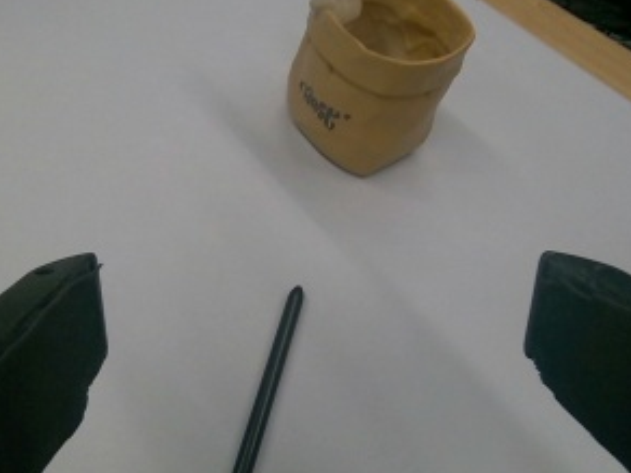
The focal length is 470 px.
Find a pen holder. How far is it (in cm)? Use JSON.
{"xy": [374, 68], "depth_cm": 20.6}
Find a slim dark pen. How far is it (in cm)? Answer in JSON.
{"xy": [245, 471], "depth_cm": 17.6}
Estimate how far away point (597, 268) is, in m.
0.080
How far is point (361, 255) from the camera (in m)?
0.238
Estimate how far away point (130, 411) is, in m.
0.187
